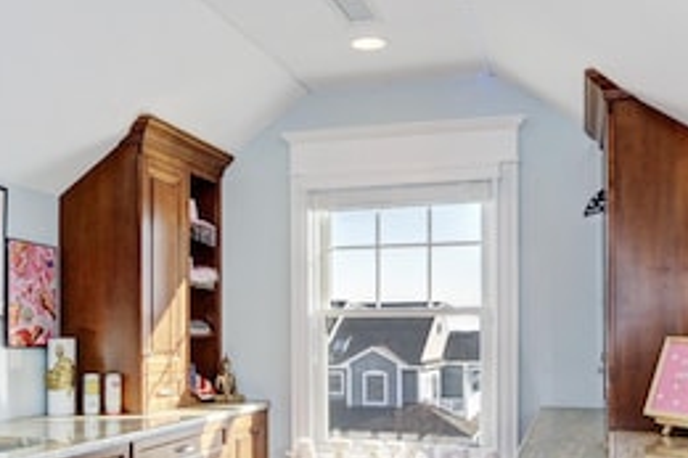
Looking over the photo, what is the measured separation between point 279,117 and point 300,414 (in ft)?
4.78

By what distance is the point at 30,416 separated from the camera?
11.0 feet

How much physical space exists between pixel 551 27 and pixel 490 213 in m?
1.33

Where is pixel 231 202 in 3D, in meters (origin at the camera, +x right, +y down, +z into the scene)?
(-0.58, -0.13, 4.41)

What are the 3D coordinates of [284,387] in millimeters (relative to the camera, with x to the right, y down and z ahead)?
(-298, 782, 4211)

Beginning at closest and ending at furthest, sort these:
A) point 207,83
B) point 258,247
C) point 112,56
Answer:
point 112,56, point 207,83, point 258,247

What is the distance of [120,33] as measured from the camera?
302 centimetres

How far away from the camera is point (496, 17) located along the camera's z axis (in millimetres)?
3165

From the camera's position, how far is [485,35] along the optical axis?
140 inches

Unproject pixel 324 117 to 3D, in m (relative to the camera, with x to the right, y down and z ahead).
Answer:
(-0.11, -0.53, 4.35)

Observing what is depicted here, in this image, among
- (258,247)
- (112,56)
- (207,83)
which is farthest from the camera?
(258,247)

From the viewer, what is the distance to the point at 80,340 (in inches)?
143

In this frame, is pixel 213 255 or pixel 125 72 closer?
pixel 125 72

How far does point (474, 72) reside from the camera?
13.6 ft

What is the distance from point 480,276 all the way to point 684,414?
137 centimetres

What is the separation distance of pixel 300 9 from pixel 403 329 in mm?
1641

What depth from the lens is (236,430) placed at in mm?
3859

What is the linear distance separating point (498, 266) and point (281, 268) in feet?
3.39

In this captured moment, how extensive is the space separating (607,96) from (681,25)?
2.82ft

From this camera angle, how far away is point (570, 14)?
2709 mm

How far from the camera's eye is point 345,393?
4225 mm
